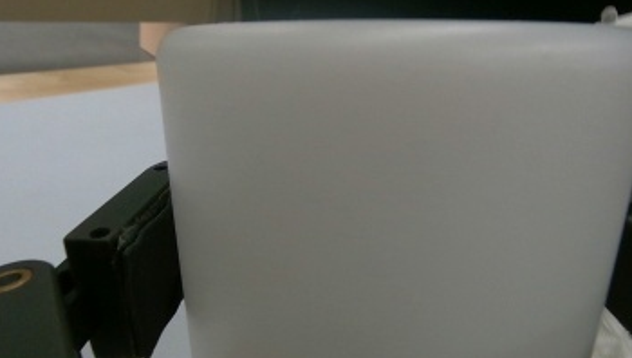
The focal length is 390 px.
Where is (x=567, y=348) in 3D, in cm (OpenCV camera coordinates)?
(4.1, 2.7, 6.2)

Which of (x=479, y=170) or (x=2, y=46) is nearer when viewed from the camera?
(x=479, y=170)

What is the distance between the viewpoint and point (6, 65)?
154.1 cm

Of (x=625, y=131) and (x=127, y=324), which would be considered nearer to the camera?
(x=625, y=131)

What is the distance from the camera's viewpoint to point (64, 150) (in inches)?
11.66

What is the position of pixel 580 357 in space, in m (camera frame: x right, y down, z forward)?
(0.045, 0.030, 0.065)

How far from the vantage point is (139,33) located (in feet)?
6.766

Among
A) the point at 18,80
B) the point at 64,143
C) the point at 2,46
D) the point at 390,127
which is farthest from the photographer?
the point at 2,46

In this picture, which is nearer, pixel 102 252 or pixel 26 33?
pixel 102 252

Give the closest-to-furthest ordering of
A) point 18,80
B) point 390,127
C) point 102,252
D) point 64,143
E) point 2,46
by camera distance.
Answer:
1. point 390,127
2. point 102,252
3. point 64,143
4. point 18,80
5. point 2,46

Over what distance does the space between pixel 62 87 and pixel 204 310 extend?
421mm

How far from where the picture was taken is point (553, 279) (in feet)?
0.179

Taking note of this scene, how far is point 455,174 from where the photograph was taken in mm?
48

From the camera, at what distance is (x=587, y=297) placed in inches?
2.32

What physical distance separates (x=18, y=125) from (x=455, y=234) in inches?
14.27

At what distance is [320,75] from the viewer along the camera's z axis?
0.157ft

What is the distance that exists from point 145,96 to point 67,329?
0.380 metres

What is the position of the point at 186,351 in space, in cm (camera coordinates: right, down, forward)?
(-6.1, 8.2, 19.2)

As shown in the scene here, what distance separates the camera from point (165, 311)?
0.270 ft

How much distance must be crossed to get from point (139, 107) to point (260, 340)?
0.362 m

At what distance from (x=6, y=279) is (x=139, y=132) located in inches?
11.61

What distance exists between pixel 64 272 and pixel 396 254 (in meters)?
0.059

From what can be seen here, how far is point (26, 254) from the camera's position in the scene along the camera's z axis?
0.218 metres
